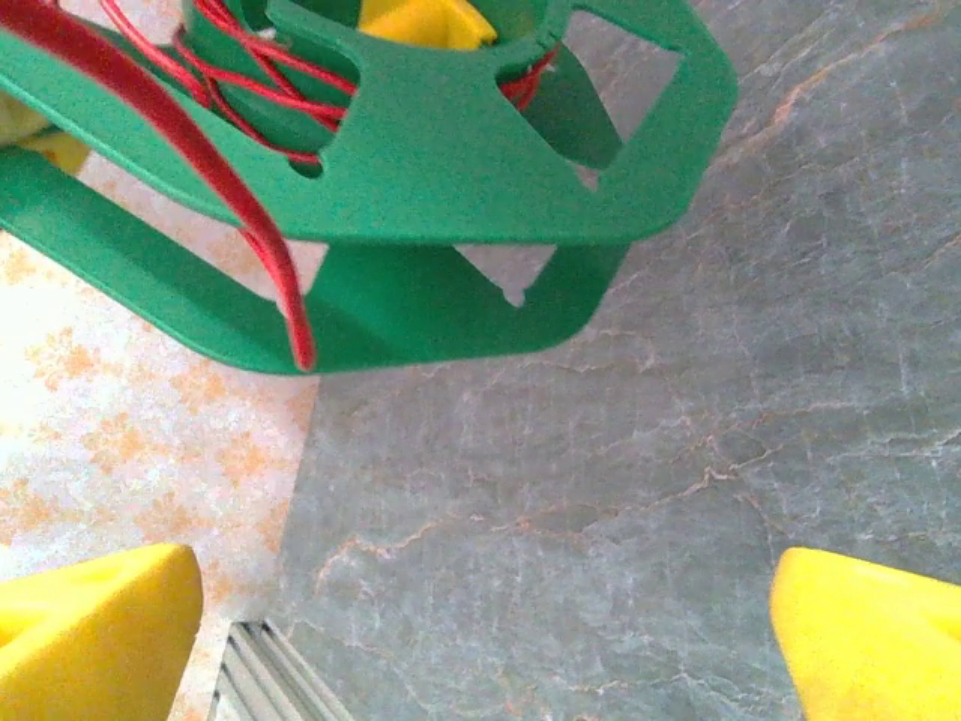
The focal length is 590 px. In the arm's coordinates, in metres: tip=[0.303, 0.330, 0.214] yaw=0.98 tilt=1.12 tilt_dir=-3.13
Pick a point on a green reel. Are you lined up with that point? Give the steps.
Green reel: pixel (436, 165)
Where the gripper would land if it went straight down: (897, 584)
Offset right in the image ≈ -0.021 m
Offset up in the image ≈ 0.094 m
Image right, in the arm's axes = (cos(yaw), sin(yaw)) = (cos(0.98), sin(0.98)) = (0.557, 0.830)
Image up, in the arm's axes = (-sin(yaw), cos(yaw)) = (-0.830, 0.557)
Move = offset right × image right + offset up × image up = -0.021 × (0.557, 0.830) + 0.094 × (-0.830, 0.557) = (-0.090, 0.035) m
Target = tip + move = (0.303, 0.330) + (-0.090, 0.035) = (0.213, 0.365) m
Length of the move = √((-0.090)² + 0.035²) = 0.097 m
Lined up (within 0.02 m)? 0.097 ≥ 0.02, so no
